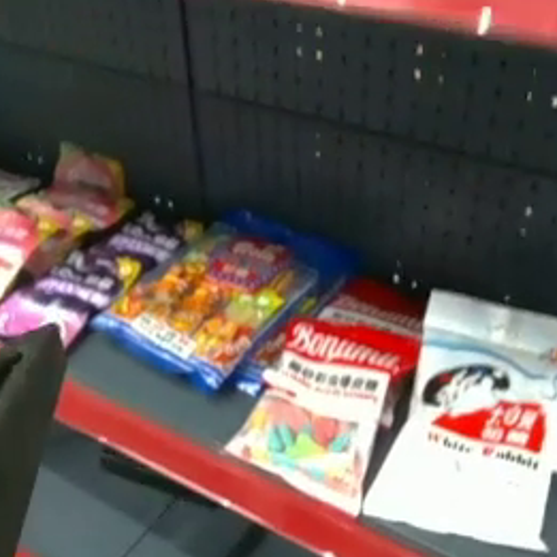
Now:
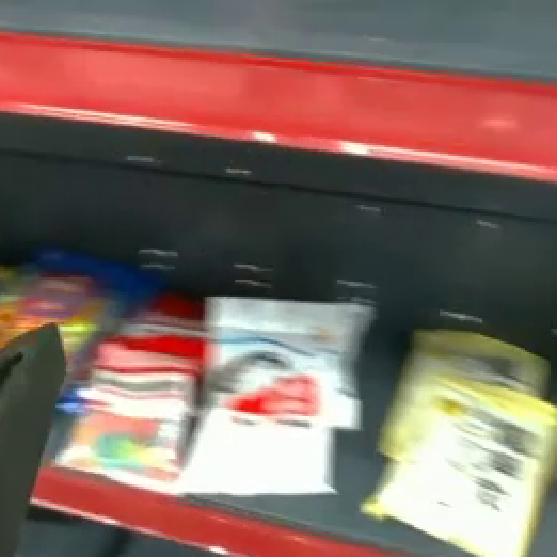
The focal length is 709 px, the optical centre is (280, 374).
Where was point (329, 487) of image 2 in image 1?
[541, 545]
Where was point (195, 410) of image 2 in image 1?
[391, 420]
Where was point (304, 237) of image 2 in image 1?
[550, 237]
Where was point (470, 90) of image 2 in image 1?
out of view
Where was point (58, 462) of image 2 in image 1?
[228, 448]
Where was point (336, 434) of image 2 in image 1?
[554, 480]
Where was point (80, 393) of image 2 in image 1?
[262, 375]
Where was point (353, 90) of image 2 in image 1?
out of view
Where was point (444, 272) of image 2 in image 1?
out of view
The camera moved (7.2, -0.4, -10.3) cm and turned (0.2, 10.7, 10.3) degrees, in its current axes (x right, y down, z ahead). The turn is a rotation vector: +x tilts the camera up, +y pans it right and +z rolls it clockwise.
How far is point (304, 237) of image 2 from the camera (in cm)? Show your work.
In image 1: (550, 237)
Lens distortion: small
Corrected for the turn = (550, 237) rotated by (-0.2, -10.7, -10.3) degrees = (381, 214)
Shift in x = 381 - 304 = 77 px
Pixels from centre = 381 - 280 = 101 px
Depth = (focal length * move right - pixels from centre * move ahead) / shift = (709 * 7.2 - 101 * (-10.3)) / 77 = (5104.8 - (-1040.3)) / 77 = 6145.1 / 77 = 79.8 cm
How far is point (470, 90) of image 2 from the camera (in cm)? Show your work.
In image 1: out of view, so can't triangulate
Depth by eye ~ 32.5 cm
